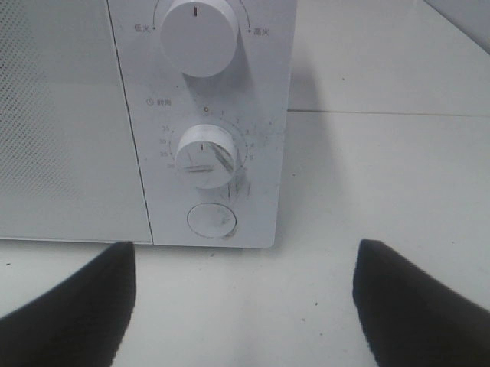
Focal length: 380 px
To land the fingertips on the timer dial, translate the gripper 2 cm to the left, 0 cm up and 11 cm forward.
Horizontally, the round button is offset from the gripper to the left.
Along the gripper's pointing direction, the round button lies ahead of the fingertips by 14 cm.
